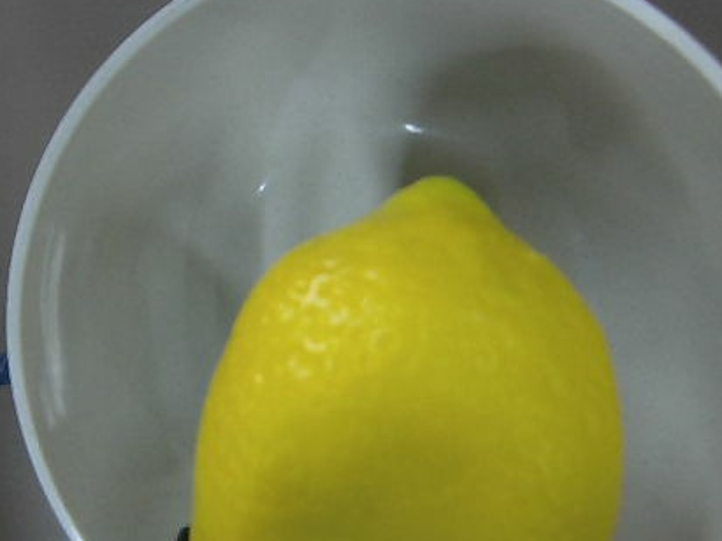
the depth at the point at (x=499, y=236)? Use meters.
0.128 m
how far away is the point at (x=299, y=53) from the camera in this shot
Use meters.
0.172 m
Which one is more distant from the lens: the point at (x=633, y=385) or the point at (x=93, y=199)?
the point at (x=633, y=385)
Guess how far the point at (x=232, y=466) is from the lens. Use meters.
0.117 m
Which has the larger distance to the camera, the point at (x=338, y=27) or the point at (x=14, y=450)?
the point at (x=14, y=450)
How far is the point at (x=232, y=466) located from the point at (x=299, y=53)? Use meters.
0.093 m
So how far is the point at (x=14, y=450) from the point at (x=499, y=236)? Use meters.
0.182 m
